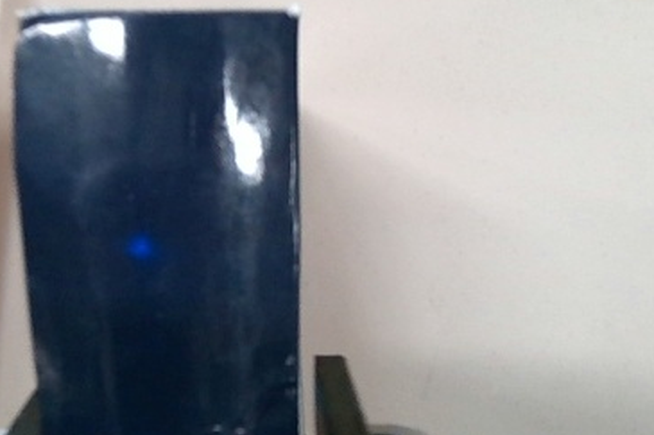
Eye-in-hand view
Fingertips: closer than 200 millimetres to the tray at x=525, y=165? -> yes
TCP to the cookie box at x=158, y=235, side/vertical/depth components? -> For the jaws to reach the cookie box at x=158, y=235, they need to travel 1 millimetre to the left, 49 millimetres up and 51 millimetres back.
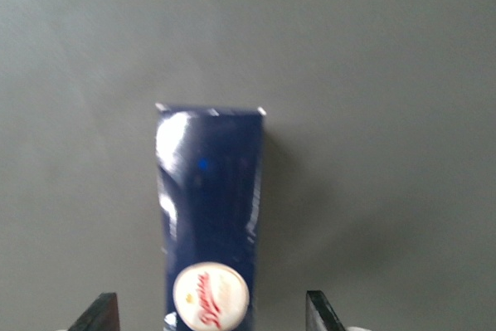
Fingertips: closer than 50 millimetres to the box at x=210, y=233? -> yes
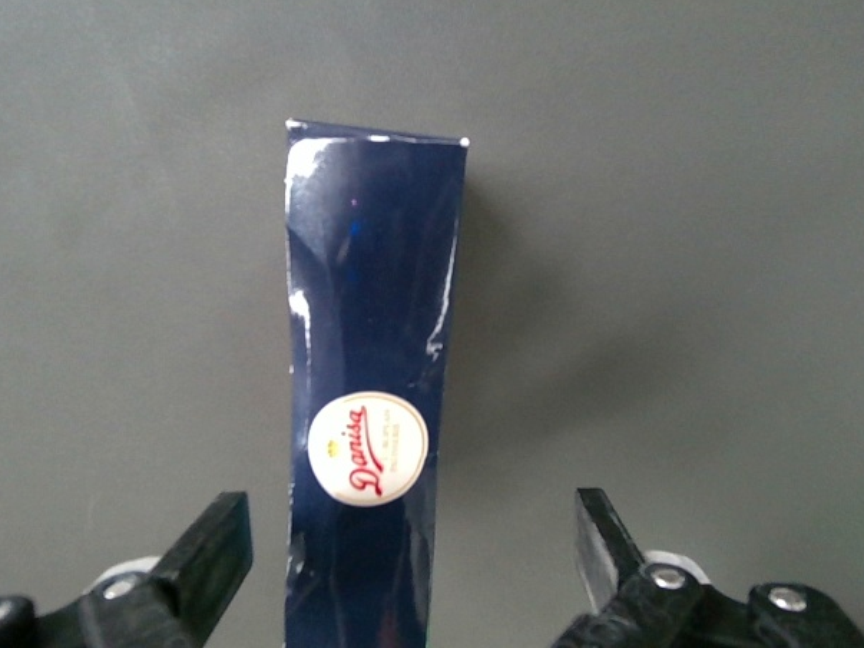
Fingertips: closer than 26 millimetres to the upright navy cardboard cookie box at x=366, y=390? -> no
